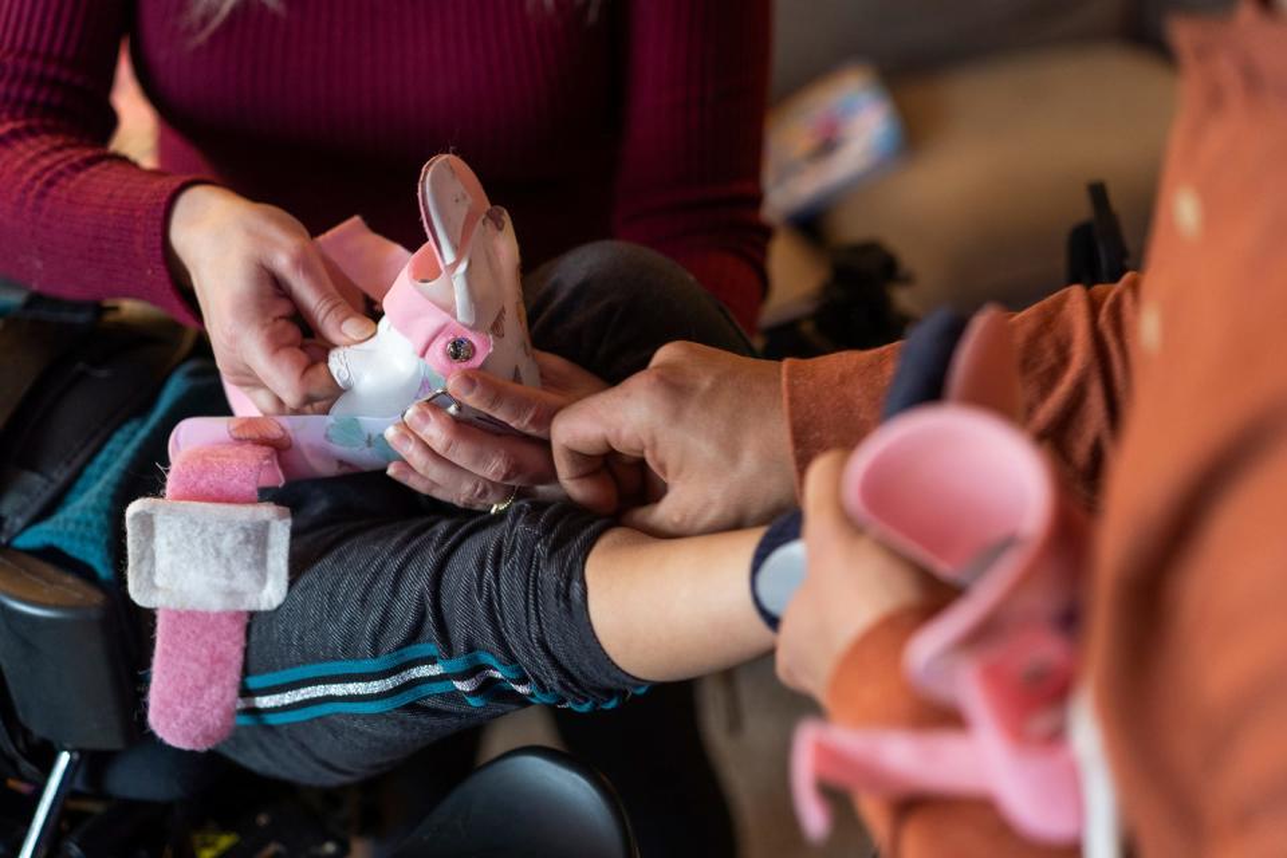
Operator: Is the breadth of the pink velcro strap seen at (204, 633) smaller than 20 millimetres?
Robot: no
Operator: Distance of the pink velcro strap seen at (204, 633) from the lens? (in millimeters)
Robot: About 778 millimetres.
